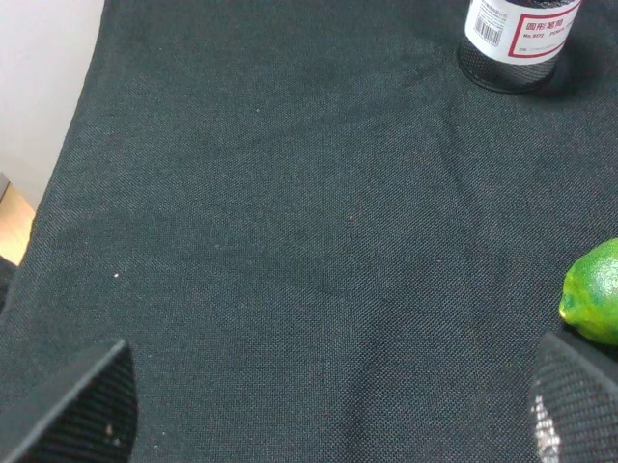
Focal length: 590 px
**Question:** Which is nearer to the camera, would you say: pixel (219, 225) or pixel (158, 405)?
[A] pixel (219, 225)
[B] pixel (158, 405)
**Answer:** [B] pixel (158, 405)

**Question:** Which is nearer to the camera, would you say: pixel (406, 58) or pixel (33, 369)?
[A] pixel (406, 58)
[B] pixel (33, 369)
**Answer:** [B] pixel (33, 369)

**Question:** Which is nearer to the camera, would you say: pixel (128, 311) or pixel (612, 58)?
[A] pixel (612, 58)
[B] pixel (128, 311)
**Answer:** [B] pixel (128, 311)

**Question:** Pixel (406, 58) is how far from pixel (612, 58)?
[A] 632 millimeters
[B] 90 millimeters
[C] 330 millimeters
[D] 172 millimeters
**Answer:** [D] 172 millimeters

**Question:** Where along the depth axis is pixel (556, 166), counting from the camera?
[A] 309 millimeters
[B] 445 millimeters
[C] 642 millimeters
**Answer:** [B] 445 millimeters

**Question:** Determine the distance from pixel (128, 311) to pixel (219, 225).
[A] 87 millimeters
[B] 47 millimeters
**Answer:** [A] 87 millimeters

